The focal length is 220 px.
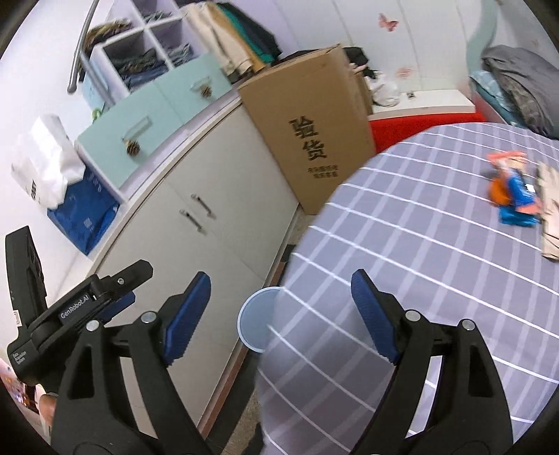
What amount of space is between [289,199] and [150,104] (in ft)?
2.759

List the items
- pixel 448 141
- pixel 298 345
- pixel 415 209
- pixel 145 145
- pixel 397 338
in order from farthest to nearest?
1. pixel 145 145
2. pixel 448 141
3. pixel 415 209
4. pixel 298 345
5. pixel 397 338

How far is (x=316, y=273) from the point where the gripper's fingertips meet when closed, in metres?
0.080

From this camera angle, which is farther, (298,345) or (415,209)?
(415,209)

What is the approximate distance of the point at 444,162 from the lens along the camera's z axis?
8.22 inches

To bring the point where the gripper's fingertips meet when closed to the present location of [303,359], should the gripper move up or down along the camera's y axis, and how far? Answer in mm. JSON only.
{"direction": "down", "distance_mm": 80}

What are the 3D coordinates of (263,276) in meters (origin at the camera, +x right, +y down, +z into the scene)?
(-0.081, 0.282, 0.987)

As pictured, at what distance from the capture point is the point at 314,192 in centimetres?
111.4

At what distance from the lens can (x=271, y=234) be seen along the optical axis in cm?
104.8

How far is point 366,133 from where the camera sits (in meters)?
0.816

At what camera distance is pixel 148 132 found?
60.5 cm

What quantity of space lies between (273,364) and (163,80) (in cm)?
90.3

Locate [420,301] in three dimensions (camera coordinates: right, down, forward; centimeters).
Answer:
(11.1, 6.7, 13.5)

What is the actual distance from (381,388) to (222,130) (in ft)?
2.847

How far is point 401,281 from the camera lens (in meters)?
0.154

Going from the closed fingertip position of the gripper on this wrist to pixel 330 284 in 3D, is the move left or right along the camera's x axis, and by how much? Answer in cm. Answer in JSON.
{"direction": "right", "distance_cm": 4.4}

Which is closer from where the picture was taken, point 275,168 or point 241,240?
point 241,240

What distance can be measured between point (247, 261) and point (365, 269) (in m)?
0.765

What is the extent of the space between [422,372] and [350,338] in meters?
0.112

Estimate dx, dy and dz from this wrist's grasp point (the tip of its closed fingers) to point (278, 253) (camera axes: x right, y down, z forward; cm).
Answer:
(-1.3, 15.5, 96.4)

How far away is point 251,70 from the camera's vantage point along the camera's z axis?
92.0 centimetres

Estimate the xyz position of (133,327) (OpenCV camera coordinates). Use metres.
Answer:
(-0.056, 0.042, 0.059)

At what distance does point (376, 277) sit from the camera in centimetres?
16.9

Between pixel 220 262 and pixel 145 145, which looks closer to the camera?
pixel 145 145

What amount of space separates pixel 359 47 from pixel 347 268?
1295 millimetres

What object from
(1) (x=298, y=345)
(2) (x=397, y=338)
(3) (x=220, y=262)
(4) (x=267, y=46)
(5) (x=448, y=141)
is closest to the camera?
(2) (x=397, y=338)

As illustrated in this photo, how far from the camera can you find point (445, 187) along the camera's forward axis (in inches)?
7.39
